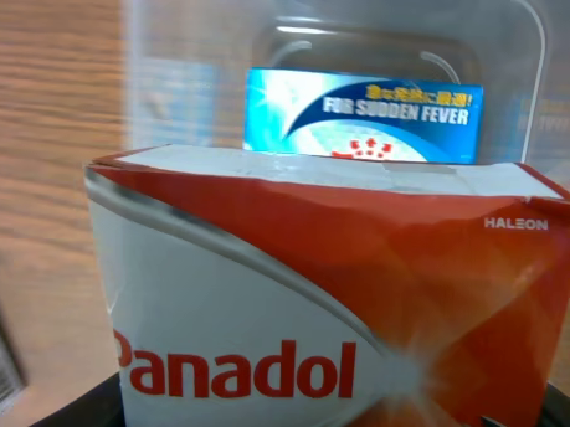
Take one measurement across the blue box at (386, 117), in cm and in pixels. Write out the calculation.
Actual span ≈ 10.1 cm
Edges: (246, 108), (479, 124)
Span in pixels = √((479 - 246)² + (124 - 108)²) = 234 px
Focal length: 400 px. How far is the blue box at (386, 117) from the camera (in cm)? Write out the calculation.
Distance from the camera = focal length × actual span / span in pixels = 400 × 10.1 / 234 = 17.3 cm
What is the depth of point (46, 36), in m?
0.208
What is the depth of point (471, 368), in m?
0.060
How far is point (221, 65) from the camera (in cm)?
20.5
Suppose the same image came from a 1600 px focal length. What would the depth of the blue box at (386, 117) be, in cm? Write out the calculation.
Distance from the camera = focal length × actual span / span in pixels = 1600 × 10.1 / 234 = 69.1 cm
